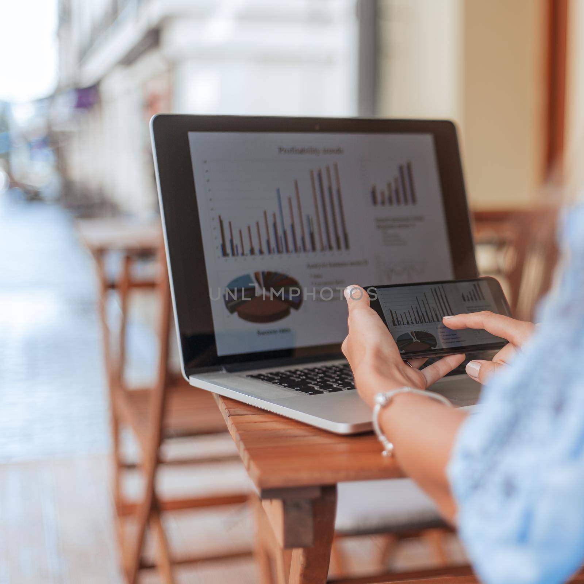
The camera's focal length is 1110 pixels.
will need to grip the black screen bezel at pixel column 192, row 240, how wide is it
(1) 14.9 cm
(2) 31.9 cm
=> (2) 31.9 cm
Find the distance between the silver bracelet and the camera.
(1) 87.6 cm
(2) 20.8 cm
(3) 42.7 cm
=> (1) 87.6 cm
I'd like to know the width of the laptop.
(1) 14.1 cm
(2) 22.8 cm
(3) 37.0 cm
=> (3) 37.0 cm
